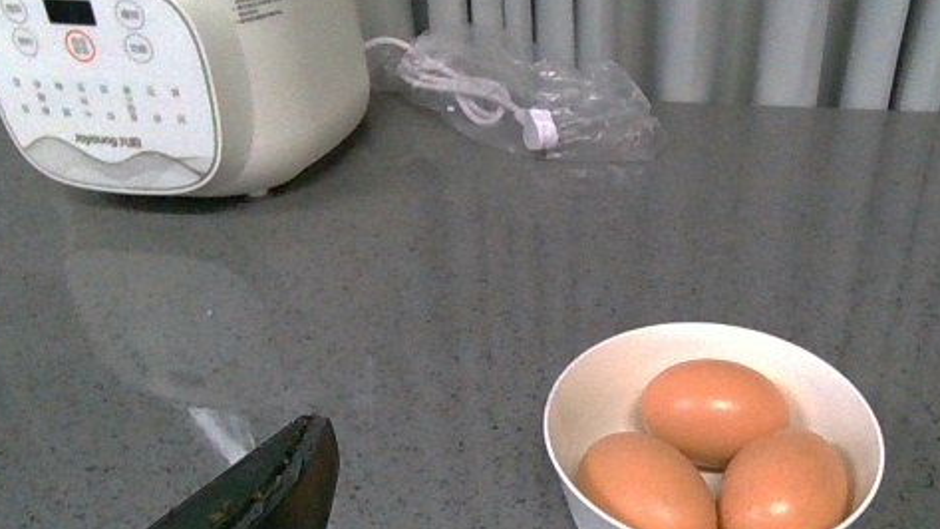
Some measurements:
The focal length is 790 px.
Operator: What's the physical length of the egg at (632, 476)?
(A) 2 inches
(B) 1 inch
(C) 8 inches
(D) 4 inches
Robot: (A)
Operator: Which sits further from the lens, the small white bowl at (593, 396) or the egg at (632, 476)?
(A) the small white bowl
(B) the egg
Robot: (A)
